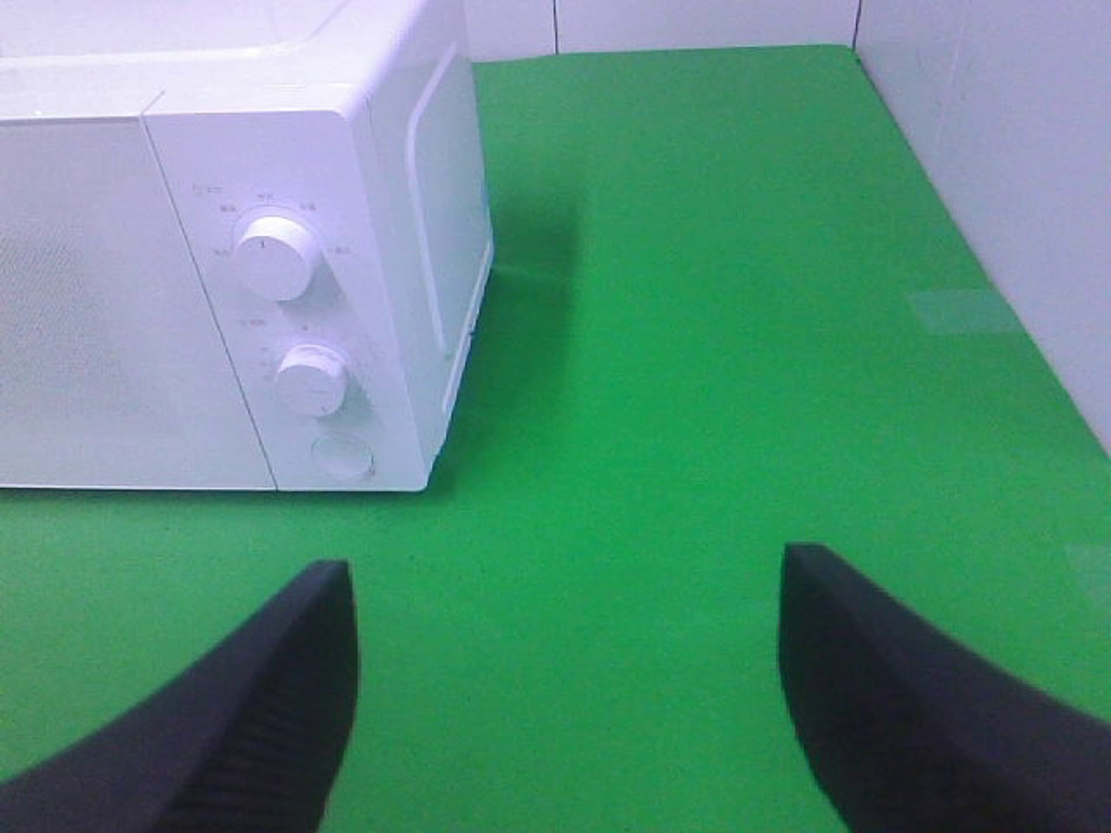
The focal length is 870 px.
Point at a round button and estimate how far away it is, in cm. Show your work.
Position in the image: (341, 455)
Edge pixels: (313, 457), (372, 457)
Size in pixels = 372 - 313 = 59 px
True size ≈ 3.5 cm
Distance from the camera = focal length * true size / size in pixels = 870 * 3.5 / 59 = 51.6 cm
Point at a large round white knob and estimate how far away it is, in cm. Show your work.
Position in the image: (309, 372)
Edge pixels: (279, 373), (347, 387)
Size in pixels = sqrt((347 - 279)^2 + (387 - 373)^2) = 69 px
True size ≈ 3.4 cm
Distance from the camera = focal length * true size / size in pixels = 870 * 3.4 / 69 = 42.9 cm
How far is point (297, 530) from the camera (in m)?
0.508
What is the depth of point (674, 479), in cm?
53.5
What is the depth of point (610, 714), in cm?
41.1
